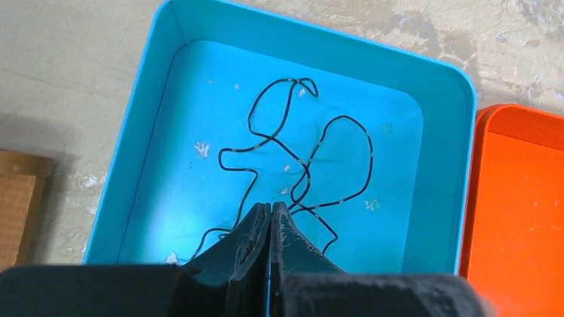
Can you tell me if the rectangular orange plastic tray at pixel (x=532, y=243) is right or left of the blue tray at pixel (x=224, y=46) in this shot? right
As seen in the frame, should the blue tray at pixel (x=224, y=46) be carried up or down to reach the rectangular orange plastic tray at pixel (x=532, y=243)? down
